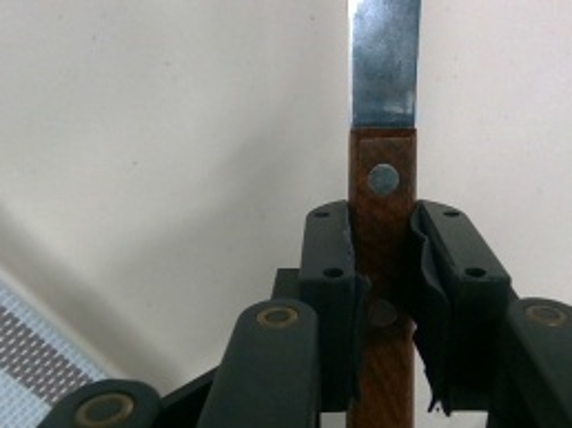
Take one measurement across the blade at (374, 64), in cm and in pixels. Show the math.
Real size ≈ 1.2 cm
Endpoints: (351, 64), (415, 64)
Apparent size = 415 − 351 = 64 px
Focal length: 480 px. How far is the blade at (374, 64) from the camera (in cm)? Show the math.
Distance = focal length × real size ÷ apparent size = 480 × 1.2 ÷ 64 = 9.0 cm
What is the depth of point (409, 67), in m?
0.093
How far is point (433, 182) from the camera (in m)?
0.139
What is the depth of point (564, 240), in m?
0.158
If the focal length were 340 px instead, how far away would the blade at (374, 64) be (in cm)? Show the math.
Distance = focal length × real size ÷ apparent size = 340 × 1.2 ÷ 64 = 6.4 cm
